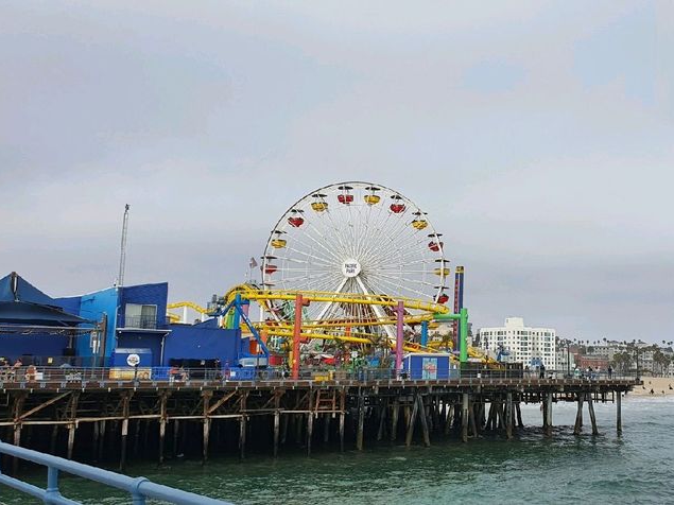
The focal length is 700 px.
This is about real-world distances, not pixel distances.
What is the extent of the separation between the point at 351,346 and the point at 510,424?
27346 mm

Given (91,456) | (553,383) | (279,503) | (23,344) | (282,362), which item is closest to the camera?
(279,503)

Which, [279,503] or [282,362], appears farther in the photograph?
[282,362]

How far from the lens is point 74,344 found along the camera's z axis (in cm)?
4602

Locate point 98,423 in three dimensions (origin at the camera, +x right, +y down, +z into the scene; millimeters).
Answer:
(-11840, 8502, 34678)

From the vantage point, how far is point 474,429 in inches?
1949

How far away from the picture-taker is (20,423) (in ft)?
101

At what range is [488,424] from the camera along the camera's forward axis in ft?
185

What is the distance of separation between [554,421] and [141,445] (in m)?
46.6

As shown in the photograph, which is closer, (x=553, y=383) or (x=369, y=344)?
(x=553, y=383)

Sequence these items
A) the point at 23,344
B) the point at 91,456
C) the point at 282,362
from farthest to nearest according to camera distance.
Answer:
the point at 282,362, the point at 23,344, the point at 91,456

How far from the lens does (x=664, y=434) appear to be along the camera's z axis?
59.1 m

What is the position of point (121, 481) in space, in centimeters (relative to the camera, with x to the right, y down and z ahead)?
(-141, 150, 457)

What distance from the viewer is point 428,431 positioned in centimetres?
4725

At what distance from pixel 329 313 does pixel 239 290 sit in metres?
10.0

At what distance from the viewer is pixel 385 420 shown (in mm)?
51439

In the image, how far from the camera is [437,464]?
38.0 metres

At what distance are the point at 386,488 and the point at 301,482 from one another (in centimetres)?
386

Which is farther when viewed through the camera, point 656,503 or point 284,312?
point 284,312

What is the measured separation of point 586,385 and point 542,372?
3.51m

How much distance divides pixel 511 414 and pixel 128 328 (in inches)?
1080

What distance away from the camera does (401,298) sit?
6525cm

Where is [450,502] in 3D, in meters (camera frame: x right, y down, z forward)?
(4.60, 10.12, 28.33)
